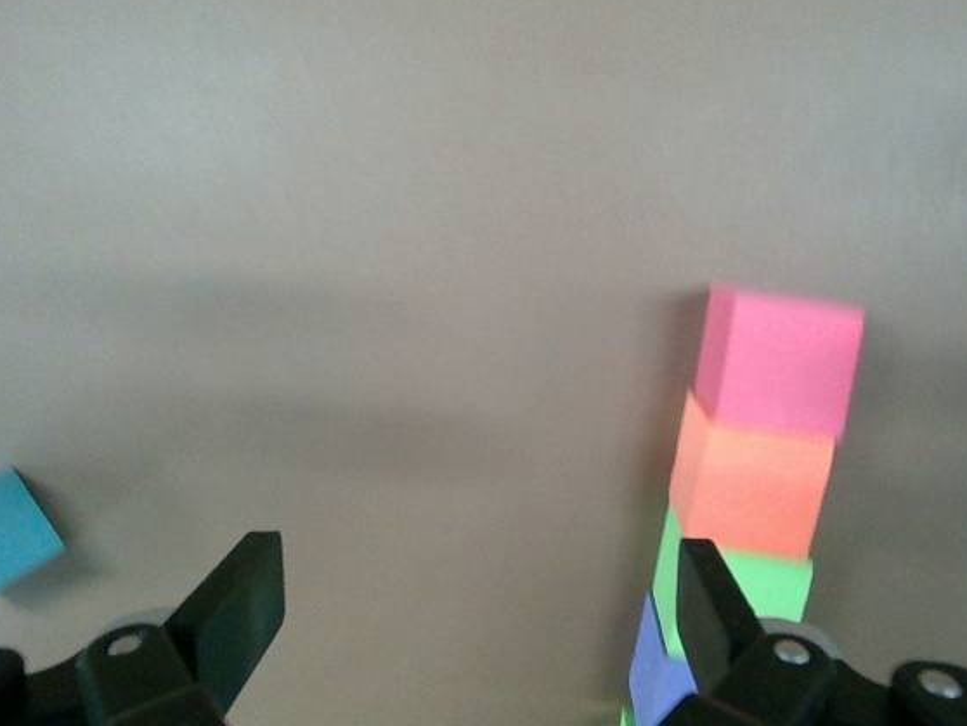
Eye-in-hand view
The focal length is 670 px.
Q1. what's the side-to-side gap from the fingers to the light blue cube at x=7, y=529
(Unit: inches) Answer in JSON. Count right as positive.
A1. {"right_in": -11.3}

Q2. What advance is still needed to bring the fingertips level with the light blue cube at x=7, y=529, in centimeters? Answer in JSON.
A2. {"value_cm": 21.3}

